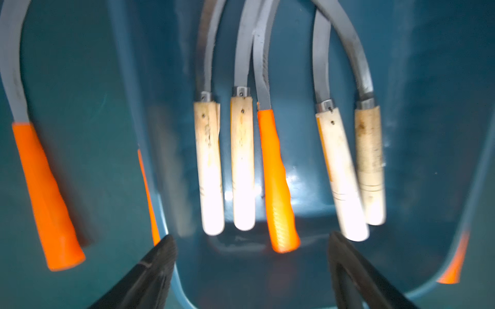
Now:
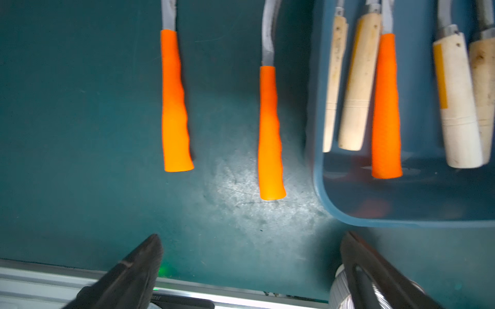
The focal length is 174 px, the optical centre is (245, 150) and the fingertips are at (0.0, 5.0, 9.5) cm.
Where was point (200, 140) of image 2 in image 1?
[91, 224]
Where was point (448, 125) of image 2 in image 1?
[335, 197]
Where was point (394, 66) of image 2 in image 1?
[276, 143]
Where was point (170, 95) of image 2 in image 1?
[38, 194]
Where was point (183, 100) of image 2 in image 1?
[59, 192]
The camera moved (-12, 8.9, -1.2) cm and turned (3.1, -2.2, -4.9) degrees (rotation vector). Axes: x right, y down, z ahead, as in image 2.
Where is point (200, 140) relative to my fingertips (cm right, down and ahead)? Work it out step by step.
Same point in image 1: (91, 224)
Lens distortion: small
Without the rotation = (91, 224) rotated by (-3.1, 2.2, 4.9) degrees = (93, 220)
Parallax in x = 93 − 200 = -107 px
Pixels from centre = 93 − 245 = -152 px
Depth = (focal length × move right − pixels from centre × move ahead) / parallax = (174 × (-12) − (-152) × (-1.2)) / (-107) = (-2088 − 182.4) / (-107) = -2270.4 / (-107) = 21.2 cm
Right of the camera = (x − centre x) × depth / focal length = (200 − 245) × 21.2 / 174 = -5.5 cm
Down from the camera = (y − centre y) × depth / focal length = (140 − 150) × 21.2 / 174 = -1.2 cm
From the fingertips = (right, down, depth) − fingertips = (-5.5, -1.2, 21.2) − (0.0, 5.0, 9.5) = (-5.5, -6.2, 11.7) cm
Between the fingers? no
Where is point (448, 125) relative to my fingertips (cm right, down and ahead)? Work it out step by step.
Same point in image 1: (335, 197)
Lens distortion: small
Without the rotation = (335, 197) rotated by (-3.1, 2.2, 4.9) degrees = (340, 217)
Parallax in x = 340 − 448 = -108 px
Pixels from centre = 340 − 245 = 95 px
Depth = (focal length × move right − pixels from centre × move ahead) / parallax = (174 × (-12) − 95 × (-1.2)) / (-108) = (-2088 − (-114)) / (-108) = -1974 / (-108) = 18.3 cm
Right of the camera ≈ 21.5 cm
Down from the camera ≈ -2.5 cm
From the fingertips = (right, down, depth) − fingertips = (21.5, -2.5, 18.3) − (0.0, 5.0, 9.5) = (21.5, -7.5, 8.8) cm
Between the fingers? no
